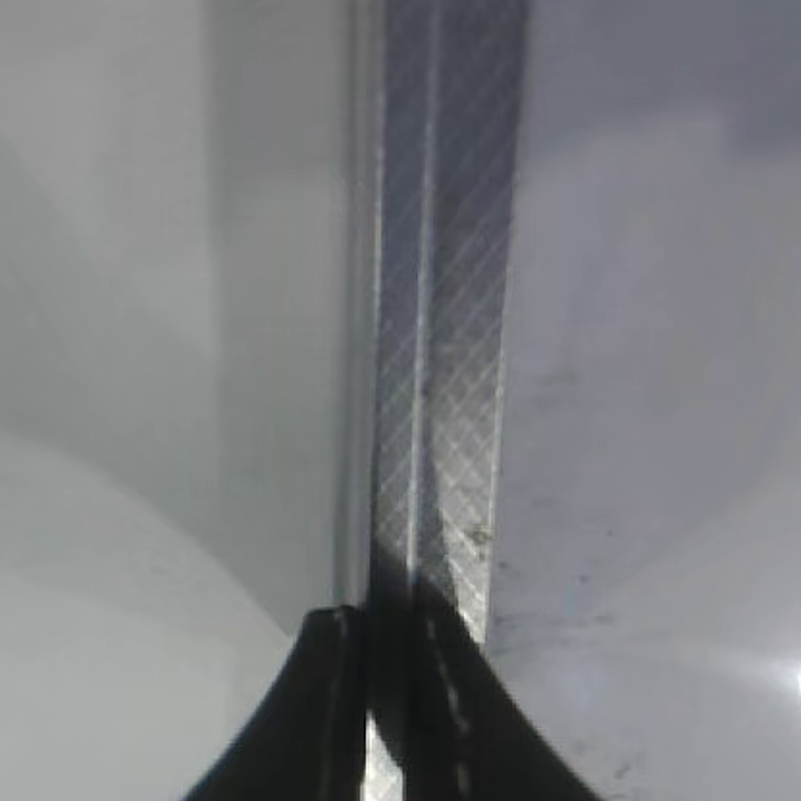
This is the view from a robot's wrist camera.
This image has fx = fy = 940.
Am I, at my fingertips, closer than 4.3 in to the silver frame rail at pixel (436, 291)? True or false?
true
